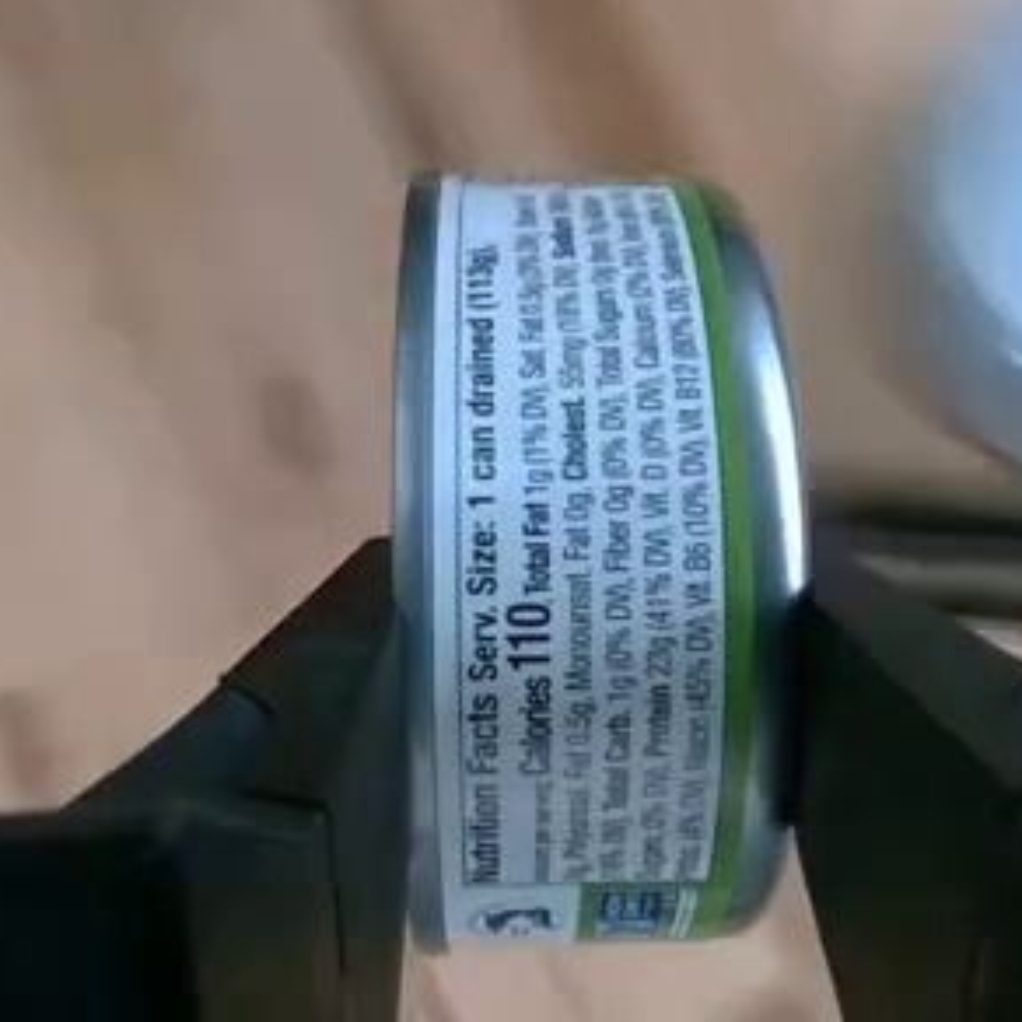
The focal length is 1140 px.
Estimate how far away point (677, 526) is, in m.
0.091
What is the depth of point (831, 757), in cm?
8.5
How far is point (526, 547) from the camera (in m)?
0.090
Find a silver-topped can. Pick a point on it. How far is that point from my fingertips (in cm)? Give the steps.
Where the fingertips would meet: at (610, 592), depth: about 10.9 cm
Silver-topped can: at (600, 498), depth: about 9.1 cm
Forward = object depth - fingertip depth = 9.1 - 10.9 = -1.8 cm
Right of the fingertips: about -0.3 cm
Down from the fingertips: about -1.1 cm
Straight-line distance = sqrt(forward^2 + right^2 + down^2) = sqrt((-1.8)^2 + (-0.3)^2 + (-1.1)^2) = 2.1 cm
